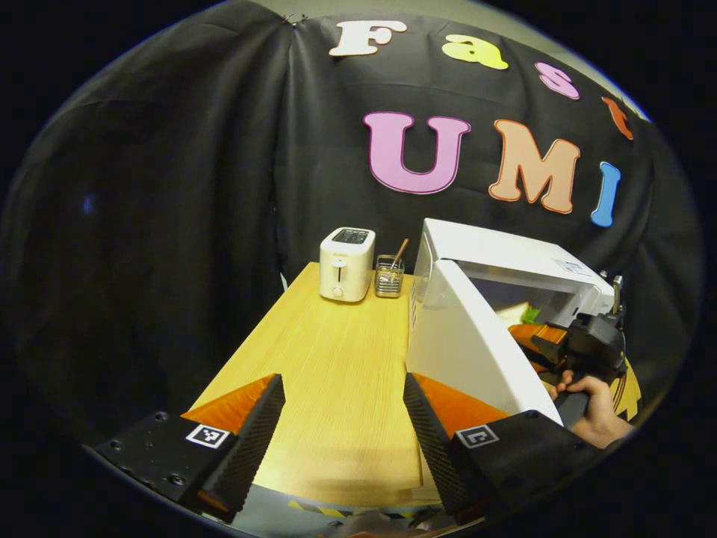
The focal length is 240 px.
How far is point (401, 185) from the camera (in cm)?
69.4
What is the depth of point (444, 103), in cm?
50.5
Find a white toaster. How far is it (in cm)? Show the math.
Location: (348, 243)
Edge pixels: (319, 262), (372, 266)
Apparent size = √((372 - 319)² + (266 - 262)²) = 53 px
Actual size ≈ 13.3 cm
Distance from the camera = focal length · actual size / apparent size = 240 · 13.3 / 53 = 60.2 cm
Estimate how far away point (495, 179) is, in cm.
57.3
